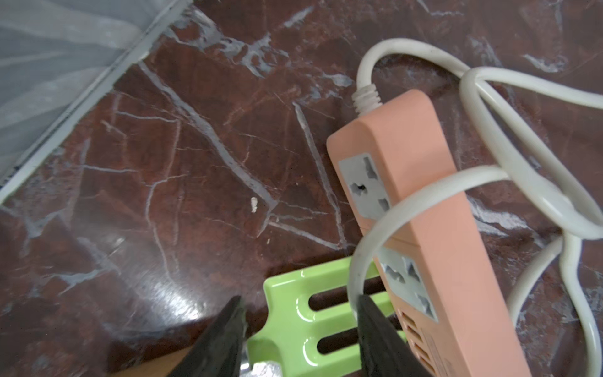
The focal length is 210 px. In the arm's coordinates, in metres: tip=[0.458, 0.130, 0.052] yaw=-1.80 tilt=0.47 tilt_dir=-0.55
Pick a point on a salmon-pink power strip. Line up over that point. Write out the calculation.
Salmon-pink power strip: at (457, 251)
Going straight down, the gripper lands at: (291, 274)
Error right in the image: about 0.069 m
Error up in the image: about 0.023 m
Image right, in the arm's axes = (cos(yaw), sin(yaw)) = (cos(-1.80), sin(-1.80)) = (-0.227, -0.974)
Image up, in the arm's axes = (-sin(yaw), cos(yaw)) = (0.974, -0.227)
Move = error right * image right + error up * image up = 0.069 * (-0.227, -0.974) + 0.023 * (0.974, -0.227) = (0.007, -0.072) m
Target = tip + move = (0.458, 0.130) + (0.007, -0.072) = (0.465, 0.058) m
Distance to move = sqrt(0.007^2 + (-0.072)^2) = 0.072 m
Lined up already (within 0.02 m)? 0.072 >= 0.02, so no
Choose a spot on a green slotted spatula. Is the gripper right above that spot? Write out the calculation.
Green slotted spatula: at (281, 313)
Going straight down, the gripper lands at: (291, 274)
Error right in the image: about -0.006 m
Error up in the image: about -0.022 m
Image right, in the arm's axes = (cos(yaw), sin(yaw)) = (cos(-1.80), sin(-1.80)) = (-0.227, -0.974)
Image up, in the arm's axes = (-sin(yaw), cos(yaw)) = (0.974, -0.227)
Move = error right * image right + error up * image up = -0.006 * (-0.227, -0.974) + (-0.022) * (0.974, -0.227) = (-0.020, 0.011) m
Target = tip + move = (0.458, 0.130) + (-0.020, 0.011) = (0.438, 0.141) m
Distance to move = sqrt((-0.020)^2 + 0.011^2) = 0.023 m
Lined up (within 0.02 m)? 0.023 >= 0.02, so no
